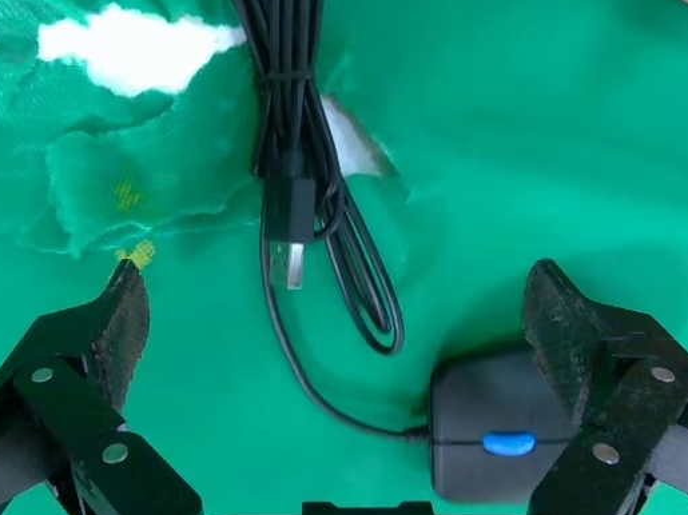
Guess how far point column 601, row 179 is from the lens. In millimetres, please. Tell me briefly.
Looks like 215 millimeters.

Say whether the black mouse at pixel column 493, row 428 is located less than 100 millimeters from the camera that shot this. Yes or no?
No.

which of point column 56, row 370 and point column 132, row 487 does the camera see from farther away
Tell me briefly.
That would be point column 56, row 370.

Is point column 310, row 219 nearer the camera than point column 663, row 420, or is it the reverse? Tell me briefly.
Point column 663, row 420 is closer to the camera.

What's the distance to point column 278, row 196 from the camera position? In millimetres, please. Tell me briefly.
Roughly 148 millimeters from the viewpoint.

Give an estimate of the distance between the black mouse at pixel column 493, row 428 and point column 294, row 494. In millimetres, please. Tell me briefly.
About 65 millimeters.

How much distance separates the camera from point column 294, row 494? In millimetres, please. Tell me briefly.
It's roughly 180 millimeters from the lens.

